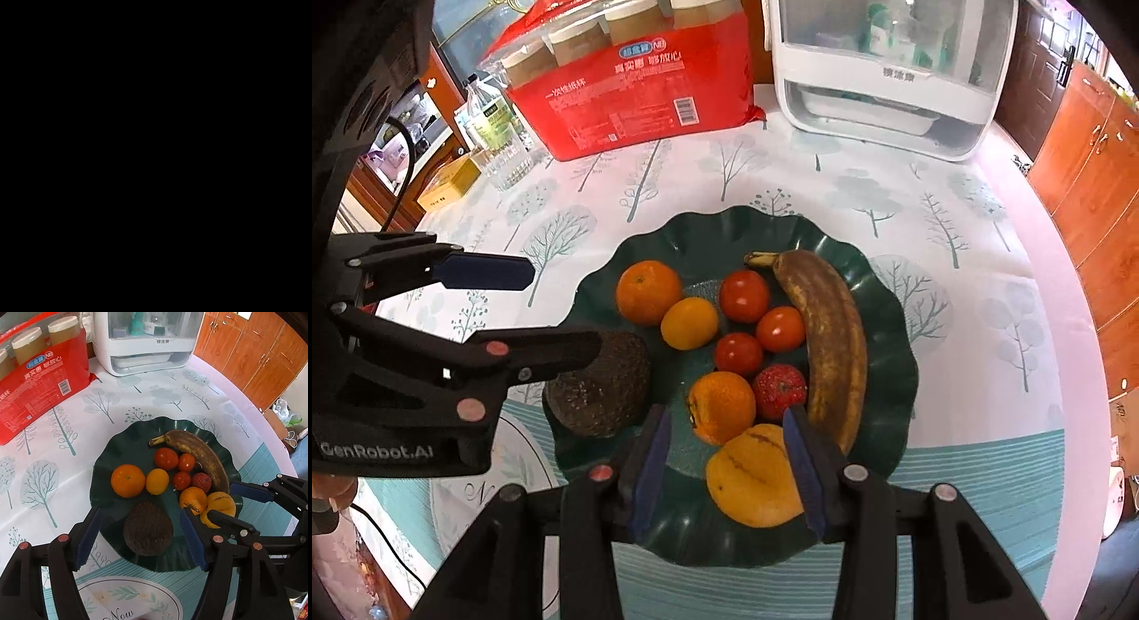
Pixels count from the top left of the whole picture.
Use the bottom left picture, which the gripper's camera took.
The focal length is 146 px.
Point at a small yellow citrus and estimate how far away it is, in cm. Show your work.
Position in the image: (157, 481)
Edge pixels: (151, 494), (162, 470)
Apparent size = sqrt((162 - 151)^2 + (494 - 470)^2) = 26 px
True size: about 3.7 cm
Distance from the camera = focal length * true size / apparent size = 146 * 3.7 / 26 = 20.8 cm
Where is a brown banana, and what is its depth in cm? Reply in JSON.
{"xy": [201, 457], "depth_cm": 20.9}
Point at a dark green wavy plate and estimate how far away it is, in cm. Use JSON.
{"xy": [116, 445], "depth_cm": 21.9}
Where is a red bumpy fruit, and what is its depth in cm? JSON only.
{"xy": [201, 481], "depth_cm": 19.8}
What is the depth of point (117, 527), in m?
0.187
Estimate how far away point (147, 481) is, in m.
0.197
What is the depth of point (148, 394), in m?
0.288
